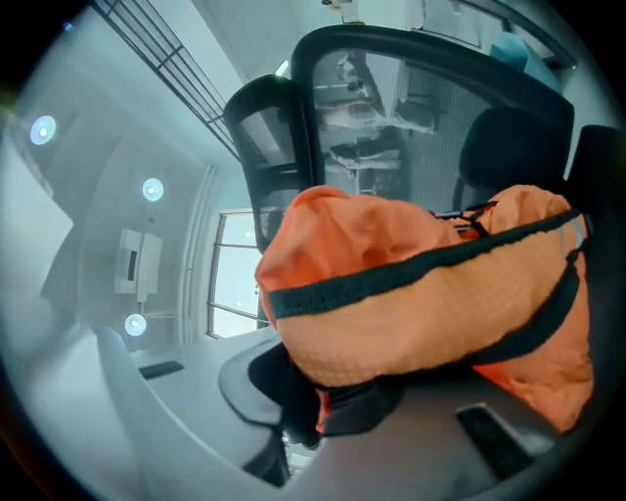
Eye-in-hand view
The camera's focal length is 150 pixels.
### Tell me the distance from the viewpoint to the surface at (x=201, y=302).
Its depth is about 338.4 centimetres.

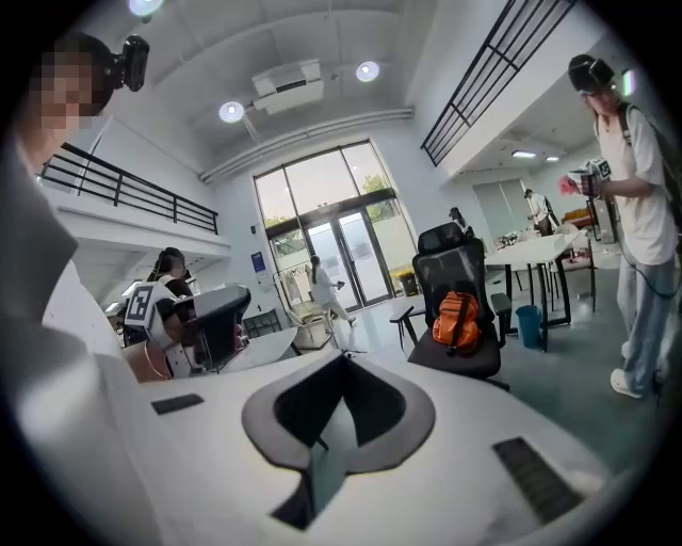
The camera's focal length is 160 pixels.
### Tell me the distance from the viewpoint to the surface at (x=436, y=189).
Its depth is about 366.4 centimetres.

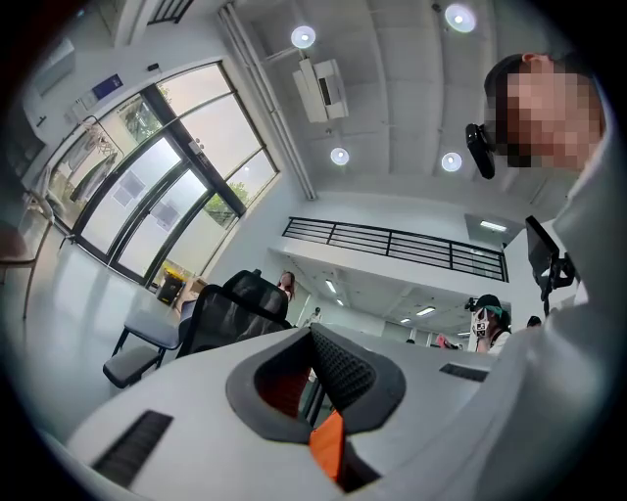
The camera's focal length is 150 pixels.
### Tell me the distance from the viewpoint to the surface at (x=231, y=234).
Its depth is about 331.9 centimetres.

